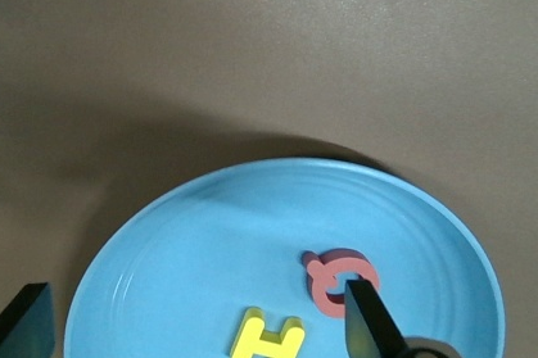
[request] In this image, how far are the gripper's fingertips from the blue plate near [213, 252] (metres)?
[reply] about 0.063 m
